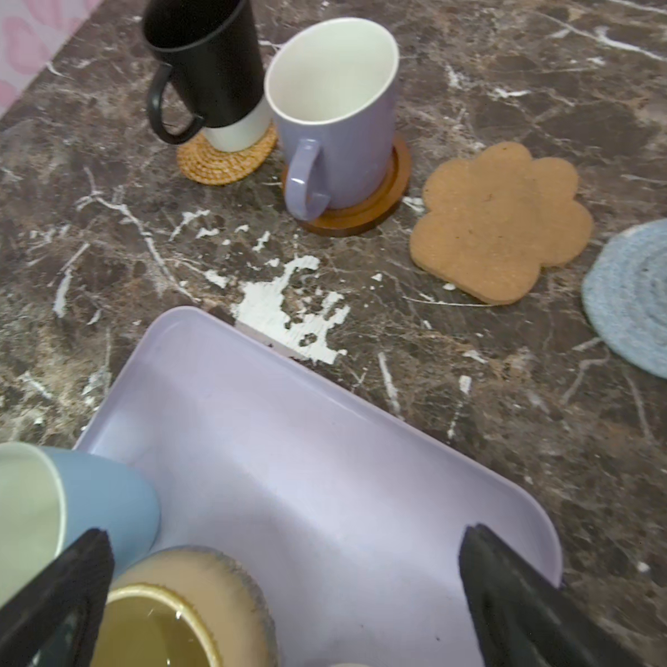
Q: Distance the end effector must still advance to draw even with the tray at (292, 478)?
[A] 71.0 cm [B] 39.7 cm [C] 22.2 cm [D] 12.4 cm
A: D
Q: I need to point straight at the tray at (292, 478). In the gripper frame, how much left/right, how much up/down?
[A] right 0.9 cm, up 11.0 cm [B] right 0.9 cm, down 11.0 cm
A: B
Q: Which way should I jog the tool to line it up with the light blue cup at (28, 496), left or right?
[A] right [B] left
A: B
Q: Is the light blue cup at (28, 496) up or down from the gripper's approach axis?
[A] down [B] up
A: A
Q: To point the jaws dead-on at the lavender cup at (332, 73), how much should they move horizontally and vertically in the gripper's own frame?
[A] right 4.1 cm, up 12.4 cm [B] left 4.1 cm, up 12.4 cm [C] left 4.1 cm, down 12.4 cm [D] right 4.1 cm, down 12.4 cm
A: A
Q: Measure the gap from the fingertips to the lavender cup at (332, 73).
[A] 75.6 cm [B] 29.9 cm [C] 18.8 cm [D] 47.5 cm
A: B
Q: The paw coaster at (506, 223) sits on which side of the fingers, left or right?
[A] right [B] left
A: A
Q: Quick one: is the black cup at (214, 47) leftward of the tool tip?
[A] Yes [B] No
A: A
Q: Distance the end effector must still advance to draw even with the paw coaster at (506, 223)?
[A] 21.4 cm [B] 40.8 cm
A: A
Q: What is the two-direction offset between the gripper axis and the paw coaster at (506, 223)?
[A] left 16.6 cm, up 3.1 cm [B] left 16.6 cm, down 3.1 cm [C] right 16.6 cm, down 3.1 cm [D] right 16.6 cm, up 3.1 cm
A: D
